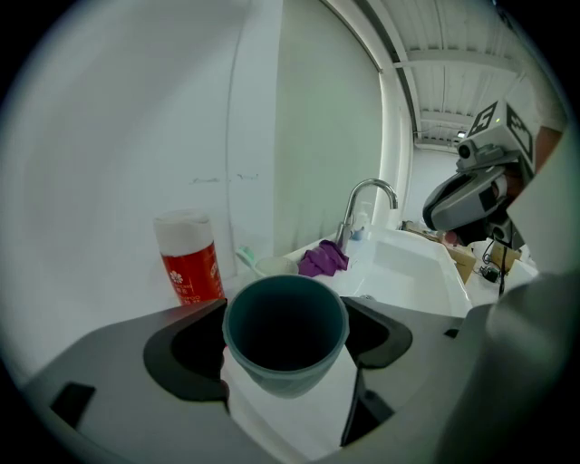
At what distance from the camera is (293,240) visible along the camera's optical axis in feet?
1.925

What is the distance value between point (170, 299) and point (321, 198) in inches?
25.99

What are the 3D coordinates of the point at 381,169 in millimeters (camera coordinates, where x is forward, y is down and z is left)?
(1319, -721, -1060)

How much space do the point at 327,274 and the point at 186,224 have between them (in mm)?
338

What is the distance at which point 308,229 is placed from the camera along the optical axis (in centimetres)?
64.6

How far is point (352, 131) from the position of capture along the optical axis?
71.0cm

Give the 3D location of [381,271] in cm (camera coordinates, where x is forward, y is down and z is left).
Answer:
(56.9, 18.6, -43.5)

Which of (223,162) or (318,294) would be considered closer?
(318,294)

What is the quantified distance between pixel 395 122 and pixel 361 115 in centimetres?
88.4

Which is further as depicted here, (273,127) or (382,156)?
(382,156)

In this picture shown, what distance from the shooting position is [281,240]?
0.536 metres

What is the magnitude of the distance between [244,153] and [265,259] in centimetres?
20.4

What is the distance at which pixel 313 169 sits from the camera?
551 mm

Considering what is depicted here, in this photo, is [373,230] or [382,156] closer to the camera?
[373,230]

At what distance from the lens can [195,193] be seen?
0.192 metres

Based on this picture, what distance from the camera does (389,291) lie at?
1.531ft

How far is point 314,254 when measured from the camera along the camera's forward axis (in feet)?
1.205

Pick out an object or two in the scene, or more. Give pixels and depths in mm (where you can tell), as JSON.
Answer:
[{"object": "dark teal cup", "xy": [285, 331]}, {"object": "red-and-white bottle", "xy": [188, 257], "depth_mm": 109}]
